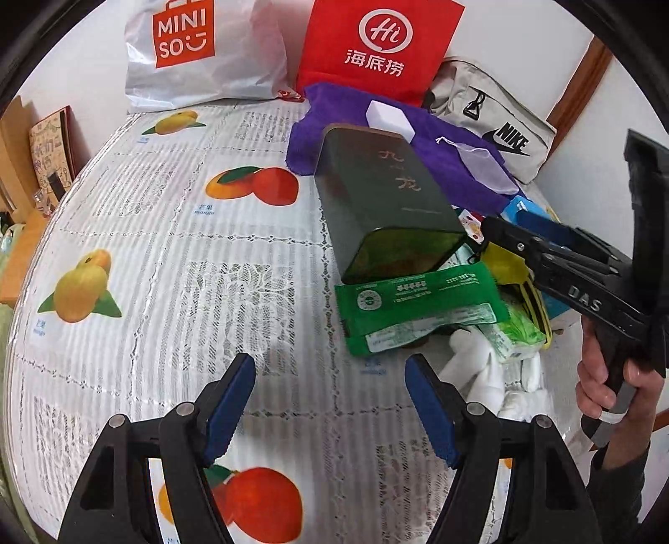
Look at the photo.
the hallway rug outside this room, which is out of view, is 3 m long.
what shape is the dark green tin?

a rectangular box

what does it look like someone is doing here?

using handheld grippers to handle or sort items on a table

Report the depth value at the fruit-print cloth seen at (x=146, y=259).

It's about 0.151 metres away.

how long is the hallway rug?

the hallway rug is 3 m long.

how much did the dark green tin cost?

can't tell from the photo

